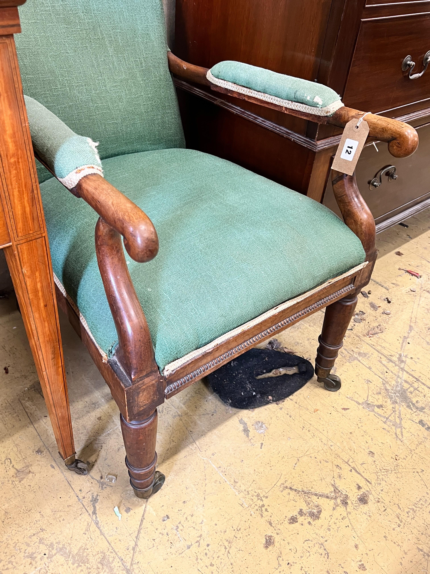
Query: what depth is the auction tag at <351, 146> at
Tell me briefly.
Result: Close to 1087 millimetres.
Query: From the camera, how far is the curved wooden armrest at <339, 119>? Tell me briefly.
Result: I'd say 1094 millimetres.
Query: Not the pixel distance, the real one: how far is the green upholstered seat at <199, 247> from the curved wooden armrest at <339, 119>? Tell me briefly.
Result: Estimated: 338 millimetres.
Query: Estimate depth: the green upholstered seat at <199, 247>. Tell me briefly.
Result: About 1009 millimetres.
